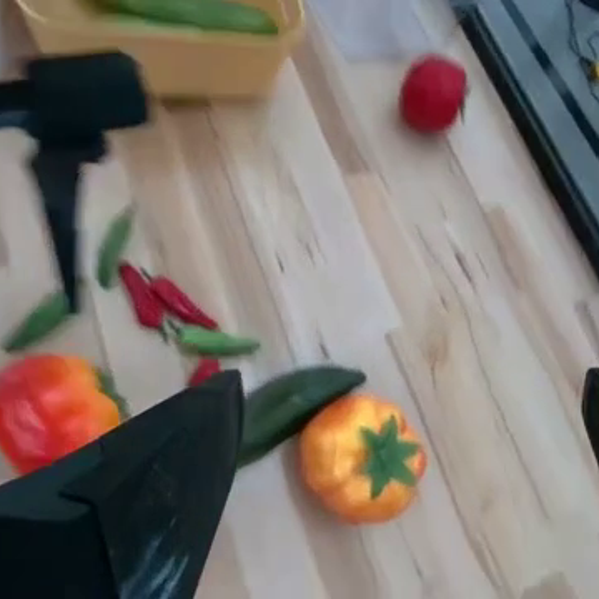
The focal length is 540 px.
Vertical direction in the photo, the green cucumber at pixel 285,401 to the red tomato at pixel 436,82: up.
The answer for where the red tomato at pixel 436,82 is vertically in the image relative to the orange pepper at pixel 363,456 is up.
Which way the red tomato at pixel 436,82 moves to reach the green cucumber, left or right in the image: left.
